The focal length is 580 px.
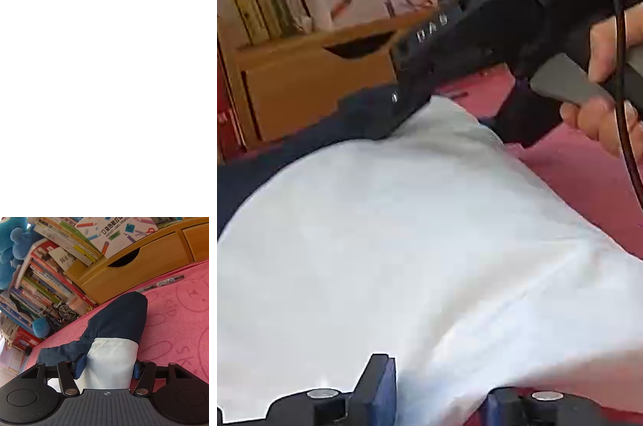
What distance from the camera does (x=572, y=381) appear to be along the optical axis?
135 mm

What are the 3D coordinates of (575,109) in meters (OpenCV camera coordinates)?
(0.077, -0.055, 0.298)

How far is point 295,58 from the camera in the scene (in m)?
0.49

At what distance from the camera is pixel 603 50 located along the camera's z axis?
0.882 feet

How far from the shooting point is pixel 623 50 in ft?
0.86

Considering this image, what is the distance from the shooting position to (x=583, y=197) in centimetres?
35.1

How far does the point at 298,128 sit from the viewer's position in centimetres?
51.0

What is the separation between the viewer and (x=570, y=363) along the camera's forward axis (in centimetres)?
13.5

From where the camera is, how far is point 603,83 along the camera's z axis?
278 mm

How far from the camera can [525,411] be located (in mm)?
108
